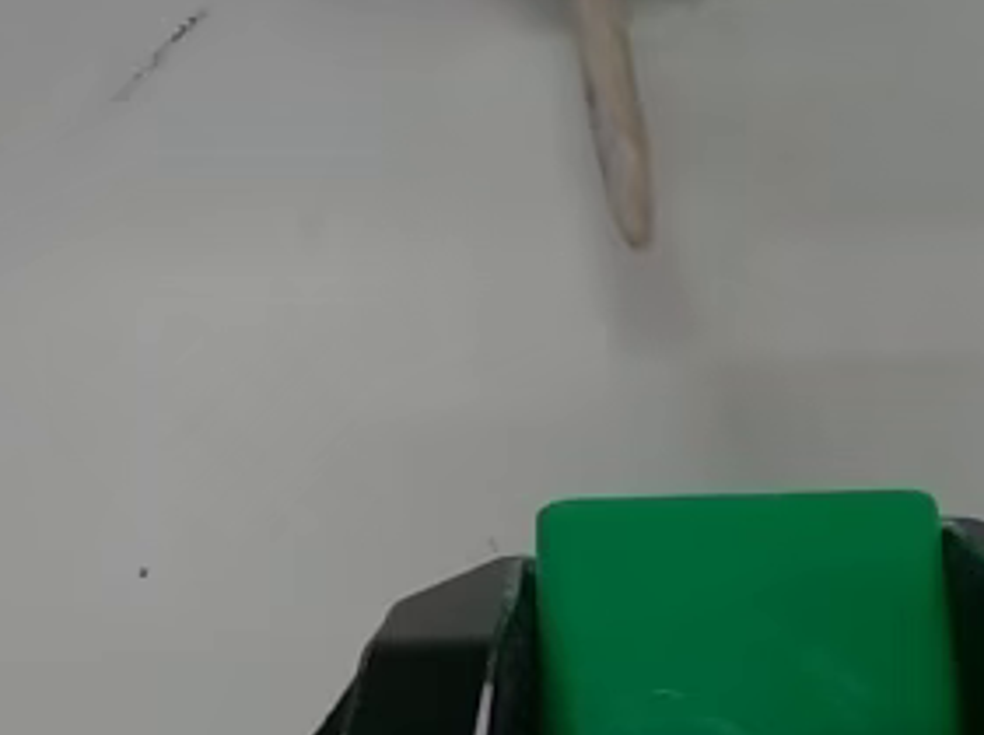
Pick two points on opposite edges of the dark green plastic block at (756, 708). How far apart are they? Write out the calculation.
Physical size ~ 2.6 cm
Edge pixels: (549, 718), (958, 699)
Apparent size = sqrt((958 - 549)**2 + (718 - 699)**2) = 409 px
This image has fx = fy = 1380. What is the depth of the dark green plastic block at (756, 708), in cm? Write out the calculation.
Distance = focal length * physical size / apparent size = 1380 * 2.6 / 409 = 8.8 cm
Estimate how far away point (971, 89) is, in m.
0.144
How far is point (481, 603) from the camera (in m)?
0.083
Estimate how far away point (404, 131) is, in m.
0.141
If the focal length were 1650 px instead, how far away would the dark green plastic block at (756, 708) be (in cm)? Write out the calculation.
Distance = focal length * physical size / apparent size = 1650 * 2.6 / 409 = 10.5 cm
